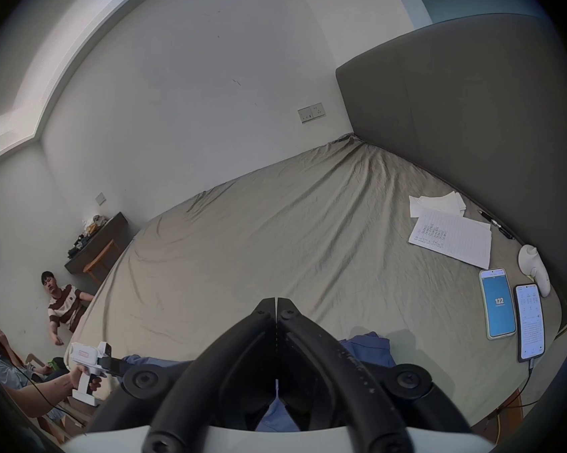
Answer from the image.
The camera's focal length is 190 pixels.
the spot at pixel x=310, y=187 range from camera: 79.9 cm.
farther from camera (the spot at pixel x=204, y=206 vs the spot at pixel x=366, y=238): The spot at pixel x=204, y=206.
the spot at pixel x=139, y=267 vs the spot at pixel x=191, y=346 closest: The spot at pixel x=191, y=346.
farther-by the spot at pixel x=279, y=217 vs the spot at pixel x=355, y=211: 14.3 cm.
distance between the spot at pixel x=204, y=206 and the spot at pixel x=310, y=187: 72.0 cm.
